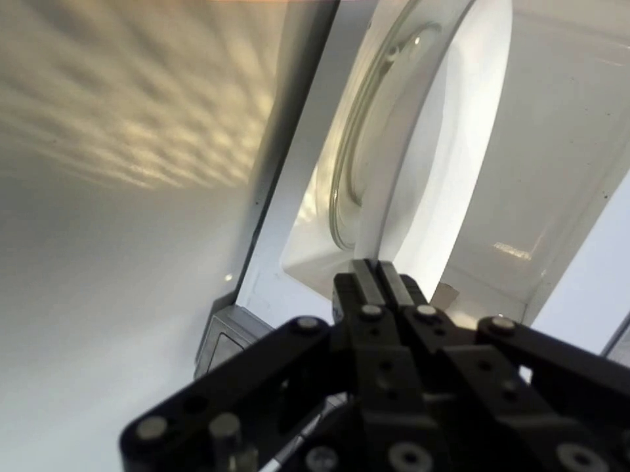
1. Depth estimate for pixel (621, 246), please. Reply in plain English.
Seen from the camera, pixel (621, 246) lies at a depth of 25.3 centimetres.
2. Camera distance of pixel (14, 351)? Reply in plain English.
Seen from the camera, pixel (14, 351) lies at a depth of 23.1 centimetres.
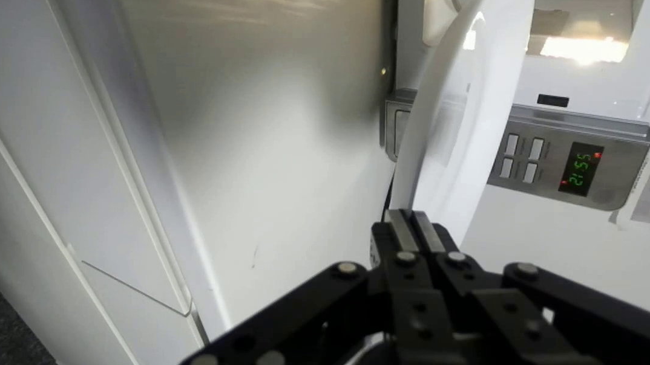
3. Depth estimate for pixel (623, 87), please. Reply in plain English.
Seen from the camera, pixel (623, 87) lies at a depth of 35.7 centimetres.
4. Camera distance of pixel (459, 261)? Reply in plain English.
Seen from the camera, pixel (459, 261) lies at a depth of 12.4 centimetres.
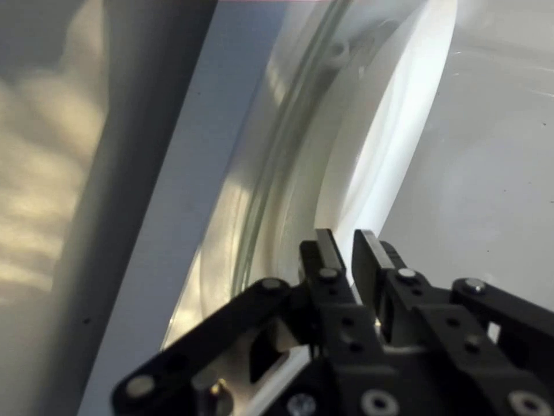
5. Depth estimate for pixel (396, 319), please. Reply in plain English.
Seen from the camera, pixel (396, 319) lies at a depth of 11.5 centimetres.
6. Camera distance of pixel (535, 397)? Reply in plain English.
Seen from the camera, pixel (535, 397) lies at a depth of 7.1 centimetres.
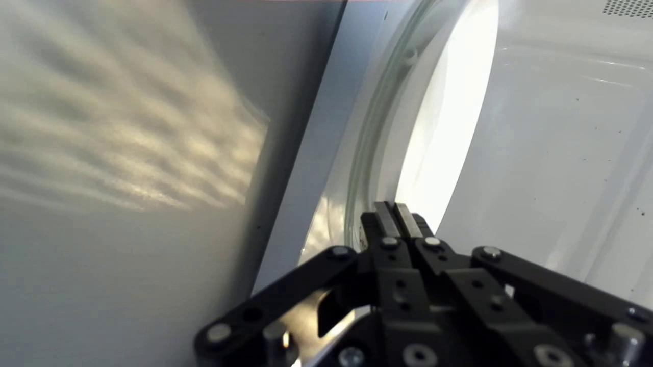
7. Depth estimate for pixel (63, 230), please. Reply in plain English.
Seen from the camera, pixel (63, 230) lies at a depth of 13.8 centimetres.
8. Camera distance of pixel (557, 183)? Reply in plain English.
Seen from the camera, pixel (557, 183) lies at a depth of 38.2 centimetres.
